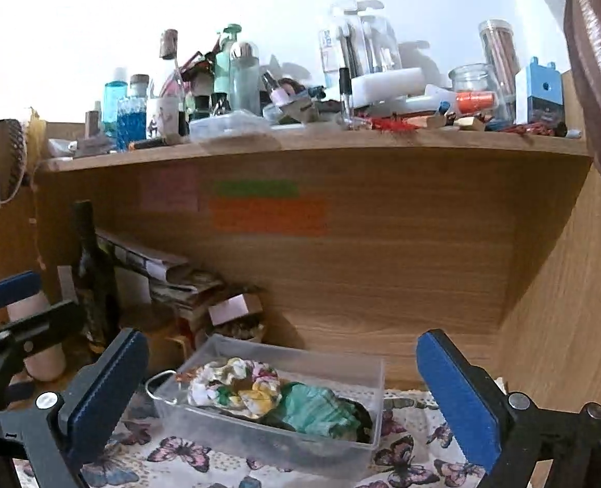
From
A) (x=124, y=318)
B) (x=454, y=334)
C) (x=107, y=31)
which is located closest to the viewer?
(x=124, y=318)

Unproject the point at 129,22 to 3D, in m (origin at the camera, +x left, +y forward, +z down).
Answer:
(0.382, 0.525, -0.509)

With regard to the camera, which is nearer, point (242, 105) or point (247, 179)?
point (242, 105)

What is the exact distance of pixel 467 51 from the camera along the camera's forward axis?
400 millimetres

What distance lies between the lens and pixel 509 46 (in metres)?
0.310

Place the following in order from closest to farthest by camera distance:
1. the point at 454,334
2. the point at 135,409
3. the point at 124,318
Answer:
1. the point at 135,409
2. the point at 124,318
3. the point at 454,334

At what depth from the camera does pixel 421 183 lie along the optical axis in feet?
1.505

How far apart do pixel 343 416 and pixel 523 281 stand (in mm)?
320

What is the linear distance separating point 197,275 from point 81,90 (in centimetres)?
57.1

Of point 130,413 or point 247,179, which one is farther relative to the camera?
point 247,179

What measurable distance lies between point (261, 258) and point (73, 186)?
1.296 feet

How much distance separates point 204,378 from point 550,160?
50.1cm

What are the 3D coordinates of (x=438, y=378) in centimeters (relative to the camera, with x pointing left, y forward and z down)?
(-4.6, 9.1, 4.4)

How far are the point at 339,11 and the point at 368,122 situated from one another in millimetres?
258

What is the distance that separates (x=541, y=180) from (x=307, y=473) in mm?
459

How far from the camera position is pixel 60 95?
24.36 inches

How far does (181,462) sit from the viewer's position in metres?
0.295

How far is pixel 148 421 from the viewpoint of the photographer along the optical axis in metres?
0.350

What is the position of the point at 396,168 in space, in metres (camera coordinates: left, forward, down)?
(-0.147, 0.465, -0.114)

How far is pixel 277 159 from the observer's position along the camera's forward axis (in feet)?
1.672

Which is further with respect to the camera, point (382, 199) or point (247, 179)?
point (247, 179)

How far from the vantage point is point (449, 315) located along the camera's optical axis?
49.0 centimetres

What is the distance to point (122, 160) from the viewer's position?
0.337m
